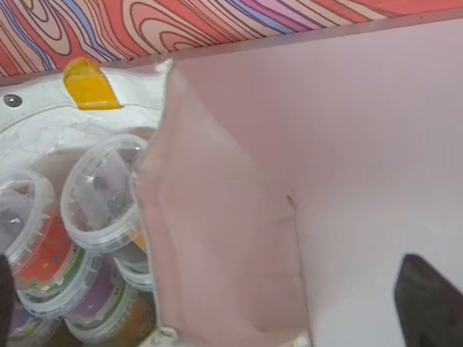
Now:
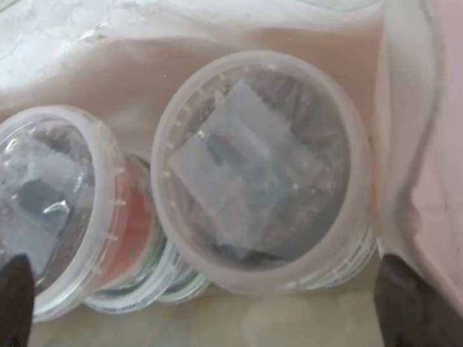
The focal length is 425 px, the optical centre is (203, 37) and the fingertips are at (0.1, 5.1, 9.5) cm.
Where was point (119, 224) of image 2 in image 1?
[44, 227]
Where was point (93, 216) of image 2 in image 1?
[28, 221]
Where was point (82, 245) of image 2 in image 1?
[20, 234]
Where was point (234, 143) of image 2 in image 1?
[106, 180]
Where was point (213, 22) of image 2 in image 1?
[116, 129]
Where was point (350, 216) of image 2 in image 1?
[136, 200]
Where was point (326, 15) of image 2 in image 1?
[157, 114]
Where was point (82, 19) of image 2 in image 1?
[47, 139]
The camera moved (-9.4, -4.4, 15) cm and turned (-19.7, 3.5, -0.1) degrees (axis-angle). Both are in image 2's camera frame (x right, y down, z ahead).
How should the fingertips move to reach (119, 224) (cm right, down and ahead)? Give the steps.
Match in image 1: (44, 227)
Lens distortion: small
Without the rotation = (44, 227) rotated by (19.7, -3.5, 0.1) degrees = (29, 72)
Shift in y = 72 − 224 = -152 px
Pixels from centre = 72 − 37 = 35 px
Depth = (focal length × move down − pixels from centre × move ahead) ÷ shift = (425 × (-4.4) − 35 × 15) ÷ (-152) = (-1870 − 525) ÷ (-152) = -2395 ÷ (-152) = 15.8 cm
Right of the camera ≈ -3.1 cm
Down from the camera ≈ 6.5 cm
Offset = (right, down, depth) − fingertips = (-3.1, 6.5, 15.8) − (0.1, 5.1, 9.5) = (-3.2, 1.4, 6.3) cm
Is that point where the fingertips would close? no
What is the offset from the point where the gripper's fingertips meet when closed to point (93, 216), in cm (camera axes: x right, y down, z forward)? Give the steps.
Match in image 1: (28, 221)
Lens distortion: small
Without the rotation = (28, 221) rotated by (19.7, -3.5, 0.1) degrees = (12, 67)
Shift in y = 67 − 216 = -149 px
Pixels from centre = 67 − 37 = 30 px
Depth = (focal length × move down − pixels from centre × move ahead) ÷ shift = (425 × (-4.4) − 30 × 15) ÷ (-149) = (-1870 − 450) ÷ (-149) = -2320 ÷ (-149) = 15.6 cm
Right of the camera ≈ -4.1 cm
Down from the camera ≈ 6.2 cm
Offset = (right, down, depth) − fingertips = (-4.1, 6.2, 15.6) − (0.1, 5.1, 9.5) = (-4.2, 1.1, 6.1) cm
Is that point where the fingertips would close? no
